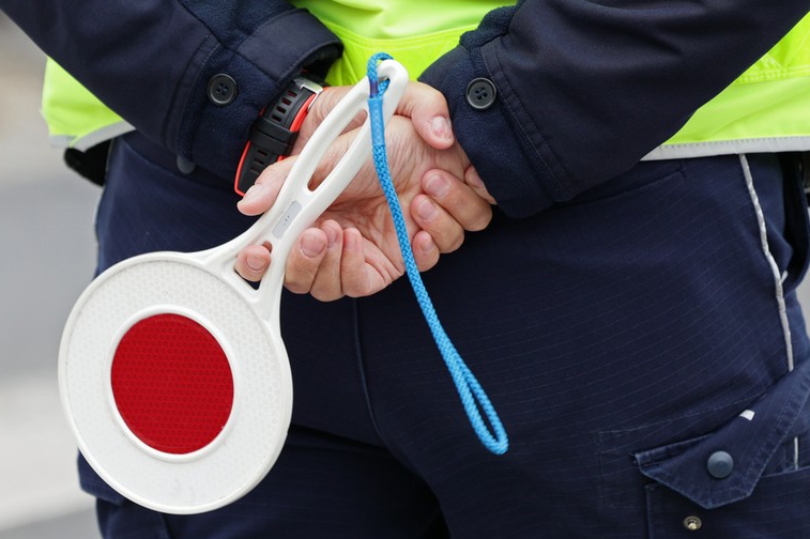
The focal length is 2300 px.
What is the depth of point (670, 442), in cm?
133.4
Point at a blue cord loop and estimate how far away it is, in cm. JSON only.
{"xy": [415, 281], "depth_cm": 125.6}
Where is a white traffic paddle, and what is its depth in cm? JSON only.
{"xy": [201, 348], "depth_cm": 129.7}
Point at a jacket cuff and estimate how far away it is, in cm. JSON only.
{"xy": [247, 86], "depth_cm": 132.2}
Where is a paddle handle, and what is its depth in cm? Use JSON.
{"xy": [305, 198], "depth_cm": 126.9}
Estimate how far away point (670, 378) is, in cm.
133.4
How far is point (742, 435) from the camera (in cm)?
133.1
